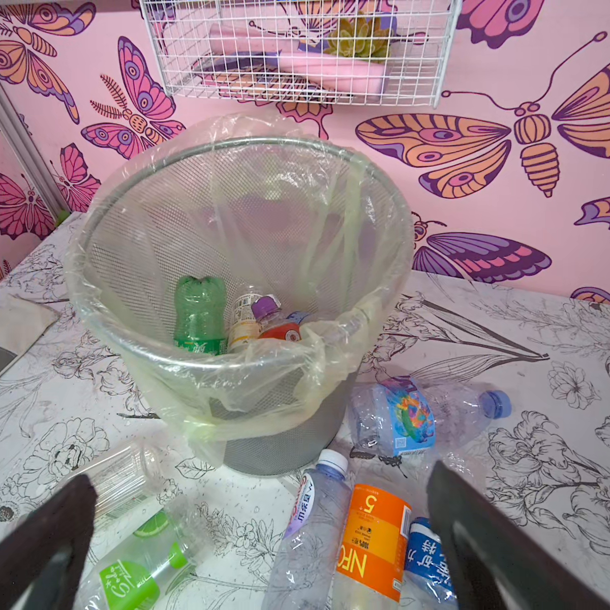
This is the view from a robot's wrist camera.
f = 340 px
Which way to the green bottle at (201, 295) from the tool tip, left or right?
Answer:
left
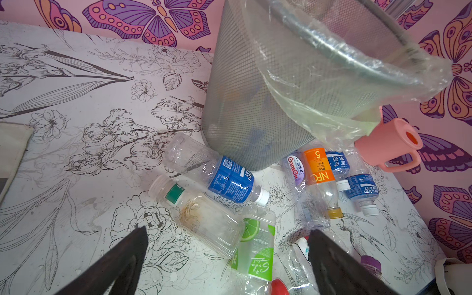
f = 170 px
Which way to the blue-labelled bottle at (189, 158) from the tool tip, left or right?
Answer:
left
